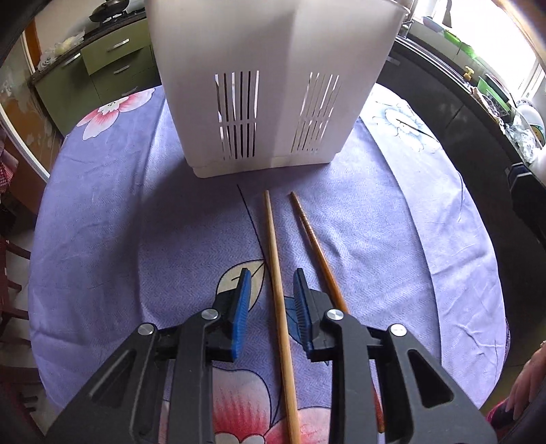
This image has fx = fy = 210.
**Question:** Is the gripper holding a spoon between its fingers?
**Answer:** No, it isn't.

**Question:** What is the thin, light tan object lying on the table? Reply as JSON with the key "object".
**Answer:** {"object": "chopstick"}

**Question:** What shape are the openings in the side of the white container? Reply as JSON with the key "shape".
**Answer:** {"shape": "long narrow slots"}

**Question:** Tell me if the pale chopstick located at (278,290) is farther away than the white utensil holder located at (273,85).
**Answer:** Yes.

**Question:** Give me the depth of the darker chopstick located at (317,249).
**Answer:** The depth is 15.0 cm.

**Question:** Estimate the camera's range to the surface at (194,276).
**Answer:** I'd say 13.7 cm.

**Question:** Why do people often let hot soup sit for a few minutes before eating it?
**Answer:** They let it cool so it doesn't burn their mouth.

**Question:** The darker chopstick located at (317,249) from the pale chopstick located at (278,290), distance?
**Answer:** 4.2 cm

